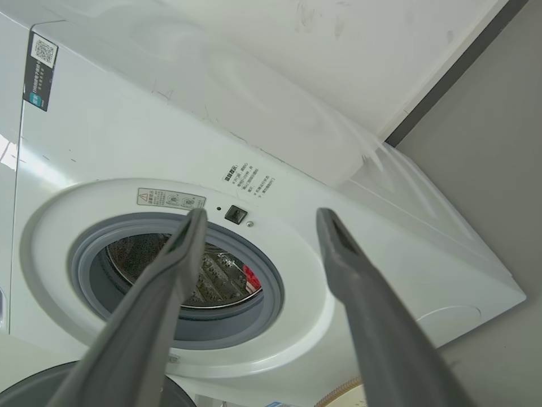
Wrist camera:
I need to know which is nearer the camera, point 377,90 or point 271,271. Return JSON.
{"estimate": "point 271,271"}

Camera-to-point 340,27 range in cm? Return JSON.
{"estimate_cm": 72.9}

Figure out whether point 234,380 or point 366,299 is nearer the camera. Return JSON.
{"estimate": "point 366,299"}

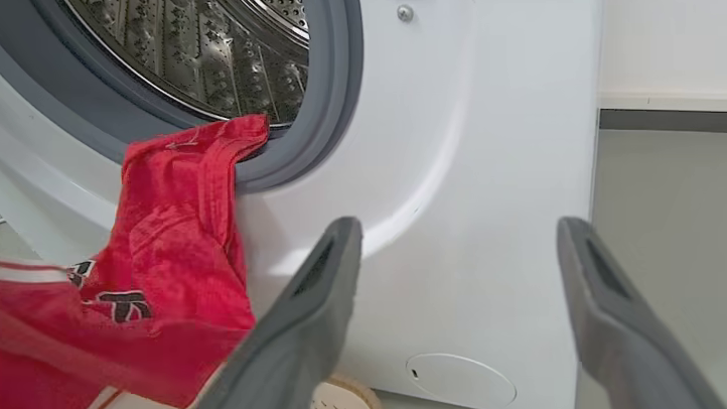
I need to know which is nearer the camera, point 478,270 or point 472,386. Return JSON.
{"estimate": "point 478,270"}

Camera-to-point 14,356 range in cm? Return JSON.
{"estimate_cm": 32.1}

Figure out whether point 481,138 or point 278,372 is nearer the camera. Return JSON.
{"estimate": "point 278,372"}

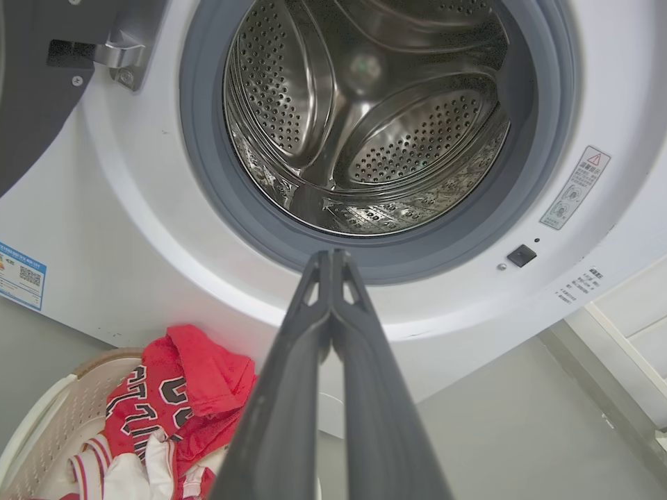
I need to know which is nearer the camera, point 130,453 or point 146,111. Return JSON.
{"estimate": "point 146,111"}

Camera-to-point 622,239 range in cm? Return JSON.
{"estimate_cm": 31.9}

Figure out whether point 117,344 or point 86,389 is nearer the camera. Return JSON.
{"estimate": "point 86,389"}

